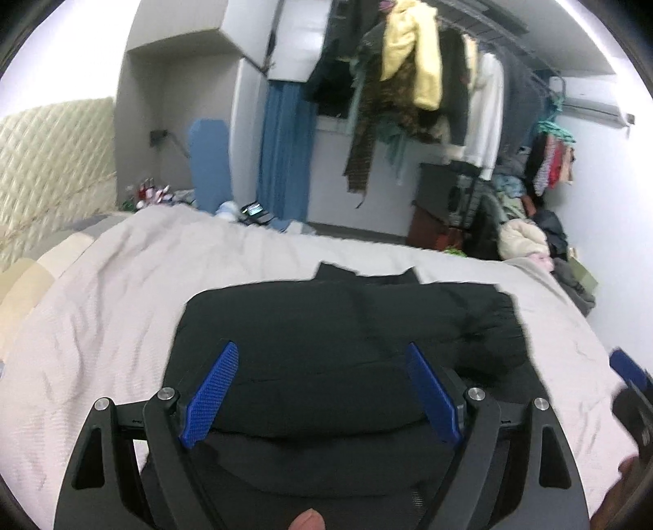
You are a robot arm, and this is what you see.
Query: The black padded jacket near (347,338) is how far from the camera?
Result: 25 cm
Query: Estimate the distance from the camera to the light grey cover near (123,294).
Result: 40 cm
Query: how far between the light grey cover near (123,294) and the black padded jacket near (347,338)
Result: 46 cm
